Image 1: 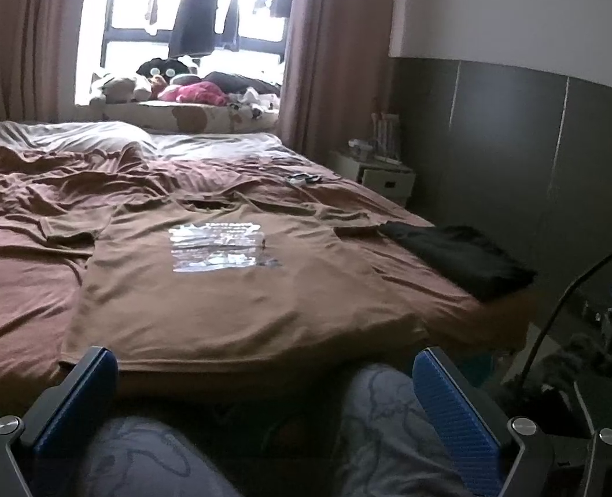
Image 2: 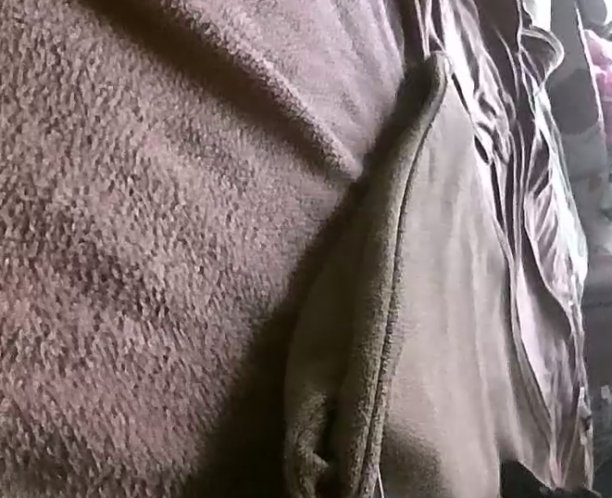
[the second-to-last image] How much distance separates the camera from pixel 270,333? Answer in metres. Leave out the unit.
0.46
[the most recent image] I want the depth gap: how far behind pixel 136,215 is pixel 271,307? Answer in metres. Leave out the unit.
0.04
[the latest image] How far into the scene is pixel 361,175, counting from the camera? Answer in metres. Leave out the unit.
0.20
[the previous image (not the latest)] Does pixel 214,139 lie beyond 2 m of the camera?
No
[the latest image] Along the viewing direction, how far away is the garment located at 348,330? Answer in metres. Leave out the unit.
0.13
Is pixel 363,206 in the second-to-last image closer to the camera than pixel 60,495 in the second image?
No
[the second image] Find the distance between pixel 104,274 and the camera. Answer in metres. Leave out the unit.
0.09
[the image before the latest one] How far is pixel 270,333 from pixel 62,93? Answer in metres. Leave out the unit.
1.84
